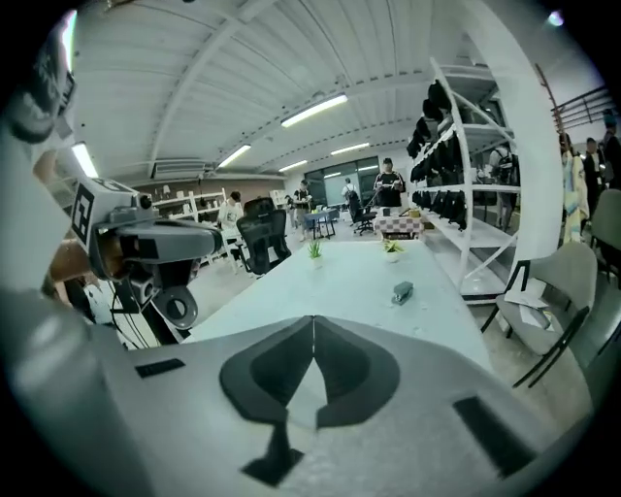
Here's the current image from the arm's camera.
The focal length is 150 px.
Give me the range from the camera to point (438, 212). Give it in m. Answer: About 1.14 m.
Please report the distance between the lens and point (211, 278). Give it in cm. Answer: I'd estimate 258 cm.
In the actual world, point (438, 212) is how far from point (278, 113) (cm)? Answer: That's roughly 309 cm.
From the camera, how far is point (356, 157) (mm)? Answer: About 4843 mm from the camera.
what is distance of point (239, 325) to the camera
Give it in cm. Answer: It's 32 cm away.
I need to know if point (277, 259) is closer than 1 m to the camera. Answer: no
